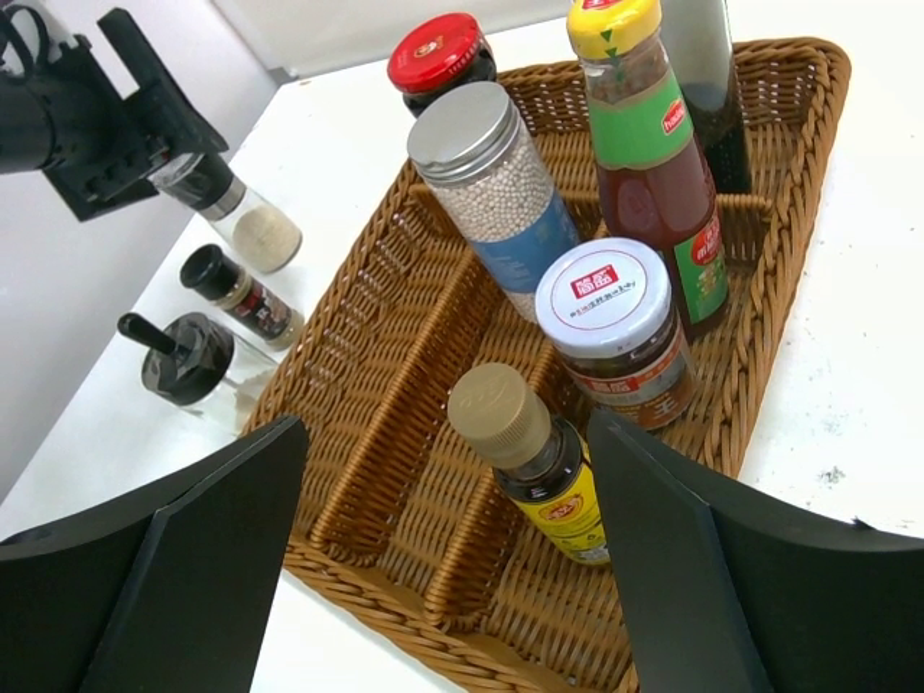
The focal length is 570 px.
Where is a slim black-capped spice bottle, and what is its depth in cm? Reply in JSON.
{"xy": [210, 273], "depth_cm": 43.2}
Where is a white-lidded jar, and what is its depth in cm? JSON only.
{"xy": [604, 309], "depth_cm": 25.0}
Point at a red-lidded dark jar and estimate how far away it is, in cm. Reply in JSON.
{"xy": [443, 57], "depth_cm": 35.0}
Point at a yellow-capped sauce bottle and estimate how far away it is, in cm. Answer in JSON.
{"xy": [537, 455], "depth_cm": 19.5}
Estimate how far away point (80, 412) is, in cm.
61.5
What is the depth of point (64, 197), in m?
0.427
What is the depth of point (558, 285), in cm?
27.0
